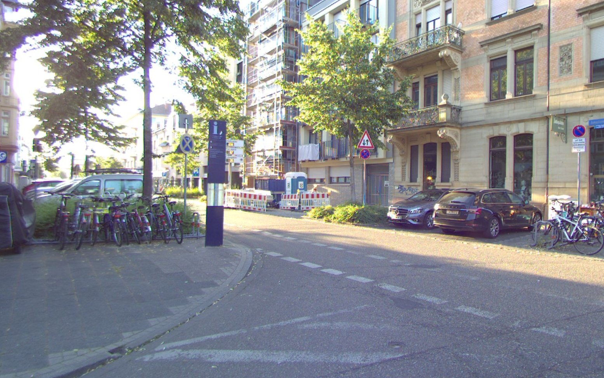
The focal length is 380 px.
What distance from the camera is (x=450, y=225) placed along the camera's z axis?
11.7m

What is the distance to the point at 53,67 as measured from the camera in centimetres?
1196

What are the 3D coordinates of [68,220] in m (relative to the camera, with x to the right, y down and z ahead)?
(-4.94, 0.63, 8.58)

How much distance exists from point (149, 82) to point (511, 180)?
1673 cm

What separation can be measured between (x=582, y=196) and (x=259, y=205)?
15477 mm

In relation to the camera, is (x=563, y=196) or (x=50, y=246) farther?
(x=563, y=196)

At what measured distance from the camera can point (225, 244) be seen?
8.93 m

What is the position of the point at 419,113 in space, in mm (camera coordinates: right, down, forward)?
(6214, -3844, 19635)

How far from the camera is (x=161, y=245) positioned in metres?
8.64

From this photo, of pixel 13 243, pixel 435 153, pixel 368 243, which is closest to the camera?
pixel 13 243

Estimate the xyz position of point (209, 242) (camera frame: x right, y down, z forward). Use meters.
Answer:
(-2.11, 1.19, 9.04)

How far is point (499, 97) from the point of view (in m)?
17.0

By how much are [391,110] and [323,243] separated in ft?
30.0

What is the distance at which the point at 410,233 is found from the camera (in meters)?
11.9

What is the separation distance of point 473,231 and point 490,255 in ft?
12.3

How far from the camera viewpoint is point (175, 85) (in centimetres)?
1463

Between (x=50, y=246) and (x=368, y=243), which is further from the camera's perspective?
(x=368, y=243)

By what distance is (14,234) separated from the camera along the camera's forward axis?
7.29 meters

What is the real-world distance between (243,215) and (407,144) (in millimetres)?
10754

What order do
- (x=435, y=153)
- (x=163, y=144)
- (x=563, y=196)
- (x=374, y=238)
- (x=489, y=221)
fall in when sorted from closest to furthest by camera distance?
(x=374, y=238) → (x=489, y=221) → (x=563, y=196) → (x=435, y=153) → (x=163, y=144)

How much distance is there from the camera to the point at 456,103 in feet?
62.0

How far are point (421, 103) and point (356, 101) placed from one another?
5.76 meters

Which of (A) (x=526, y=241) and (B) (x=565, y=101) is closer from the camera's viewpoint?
(A) (x=526, y=241)
